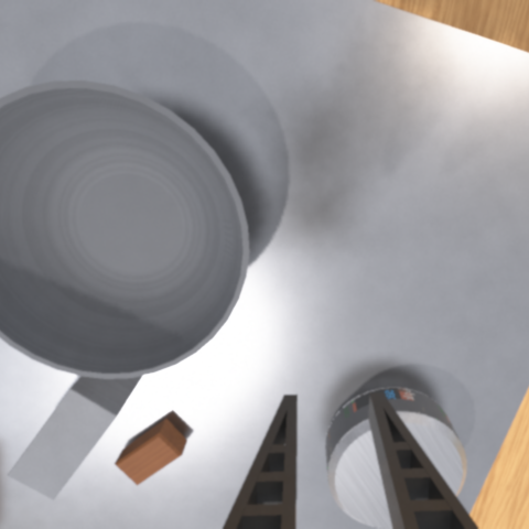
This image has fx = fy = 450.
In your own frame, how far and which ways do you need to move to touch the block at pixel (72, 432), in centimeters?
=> Left 13.6 centimeters, down 6.9 centimeters and forward 8.0 centimeters
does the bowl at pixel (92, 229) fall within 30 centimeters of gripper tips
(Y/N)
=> Y
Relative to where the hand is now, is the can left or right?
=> Right
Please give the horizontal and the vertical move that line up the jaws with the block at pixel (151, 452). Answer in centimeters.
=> Left 10.5 centimeters and down 10.3 centimeters
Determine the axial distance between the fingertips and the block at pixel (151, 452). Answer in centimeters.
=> About 10.4 centimeters
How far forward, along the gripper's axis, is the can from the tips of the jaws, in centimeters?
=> About 8.6 centimeters
